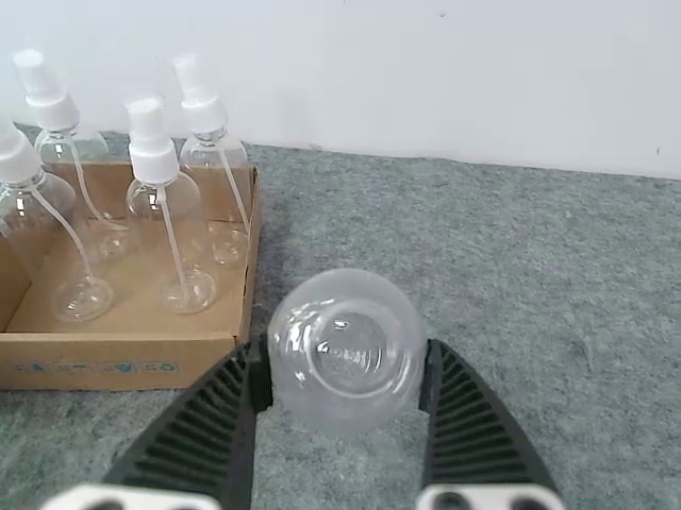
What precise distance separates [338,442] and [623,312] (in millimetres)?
222

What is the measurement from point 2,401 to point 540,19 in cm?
45.2

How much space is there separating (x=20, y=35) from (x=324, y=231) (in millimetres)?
315

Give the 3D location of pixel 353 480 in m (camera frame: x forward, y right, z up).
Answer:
(0.254, 0.002, -0.119)

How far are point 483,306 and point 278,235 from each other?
0.165m

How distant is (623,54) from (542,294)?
0.702 ft

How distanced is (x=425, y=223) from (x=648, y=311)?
173mm

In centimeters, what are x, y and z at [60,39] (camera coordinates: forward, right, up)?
(41.4, -25.1, 18.7)

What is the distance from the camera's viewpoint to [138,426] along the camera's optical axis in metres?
0.267

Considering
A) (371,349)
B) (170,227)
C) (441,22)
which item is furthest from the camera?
(441,22)

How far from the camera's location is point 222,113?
287 mm

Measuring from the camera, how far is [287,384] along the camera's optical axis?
0.128 meters

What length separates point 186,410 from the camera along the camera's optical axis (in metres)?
0.096

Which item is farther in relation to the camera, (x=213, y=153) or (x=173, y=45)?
(x=173, y=45)

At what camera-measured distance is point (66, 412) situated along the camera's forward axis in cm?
26.9

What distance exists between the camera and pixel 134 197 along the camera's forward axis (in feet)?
0.876

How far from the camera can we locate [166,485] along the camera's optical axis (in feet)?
0.260

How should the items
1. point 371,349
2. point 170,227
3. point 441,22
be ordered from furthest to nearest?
point 441,22 → point 170,227 → point 371,349

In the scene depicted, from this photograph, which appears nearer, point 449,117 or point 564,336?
point 564,336

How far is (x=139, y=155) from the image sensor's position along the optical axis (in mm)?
247

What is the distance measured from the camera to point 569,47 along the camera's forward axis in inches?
15.43

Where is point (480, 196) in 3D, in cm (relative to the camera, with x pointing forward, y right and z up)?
(42.7, 11.5, 5.3)

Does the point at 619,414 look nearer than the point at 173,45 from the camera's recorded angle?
Yes
